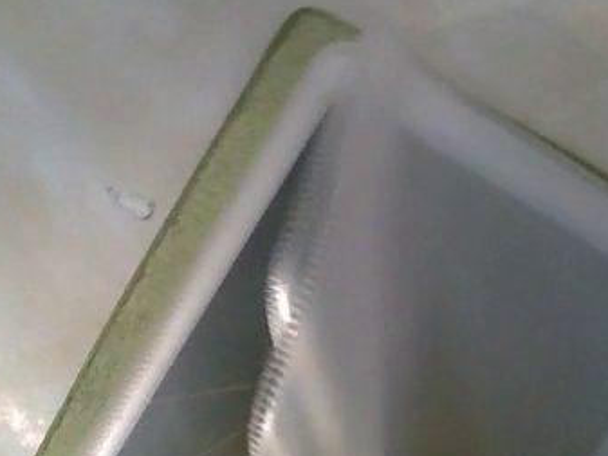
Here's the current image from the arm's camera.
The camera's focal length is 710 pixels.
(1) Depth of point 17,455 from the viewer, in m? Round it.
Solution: 0.10 m.
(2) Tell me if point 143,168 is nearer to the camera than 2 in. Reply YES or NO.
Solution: NO.
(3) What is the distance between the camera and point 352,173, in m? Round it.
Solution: 0.10 m.
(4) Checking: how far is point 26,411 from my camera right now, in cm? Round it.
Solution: 11 cm.
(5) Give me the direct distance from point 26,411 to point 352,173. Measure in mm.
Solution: 59 mm.
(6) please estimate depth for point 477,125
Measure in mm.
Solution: 102 mm.
